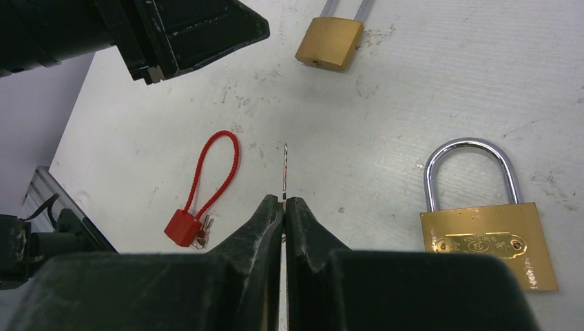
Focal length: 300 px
Work out how far point column 116, row 163 is from the camera's viewpoint. Measure in cm.
47.3cm.
What's the distance to point column 230, row 86 from the camera position in cm?
36.6cm.
How far is point column 158, row 220 from me, looking through this camera in cm?
38.8cm.
Let me know the depth of point column 254, row 25. Measure in cm.
21.0cm.
